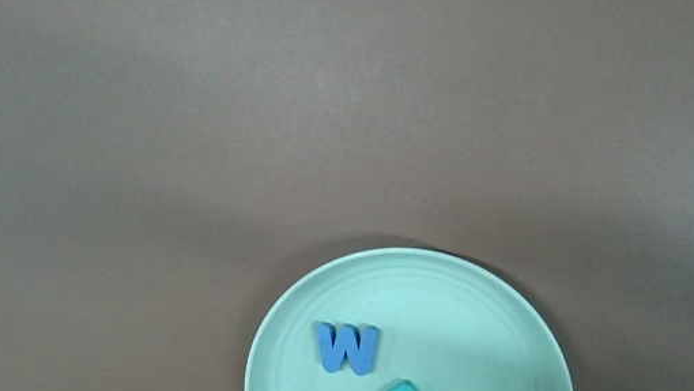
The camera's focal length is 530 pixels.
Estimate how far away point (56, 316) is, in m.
0.379
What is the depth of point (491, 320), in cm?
32.0
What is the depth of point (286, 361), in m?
0.345
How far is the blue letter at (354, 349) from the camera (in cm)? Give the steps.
Physical size ≈ 3.5 cm
Edges: (320, 348), (375, 351)
Size in the image = √((375 − 320)² + (351 − 348)²) = 55 px
Depth = focal length × physical size / size in the image = 530 × 3.5 / 55 = 33.7 cm
